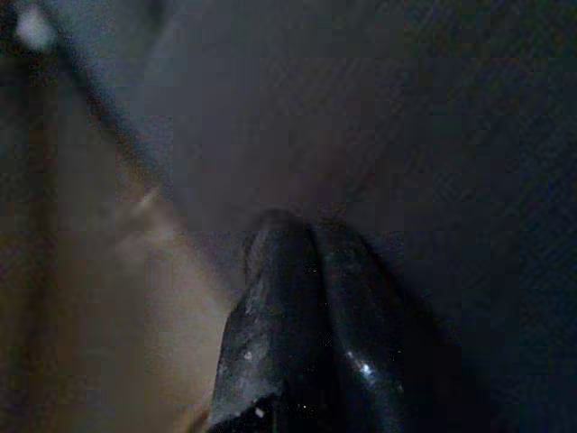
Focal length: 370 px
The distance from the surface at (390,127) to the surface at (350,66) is 0.7 inches.
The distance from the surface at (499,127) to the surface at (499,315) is 1.5 inches.
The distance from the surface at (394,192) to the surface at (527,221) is 1.0 inches.
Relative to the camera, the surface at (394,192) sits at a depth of 3.2 inches.
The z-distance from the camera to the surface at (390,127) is 3.1 inches.
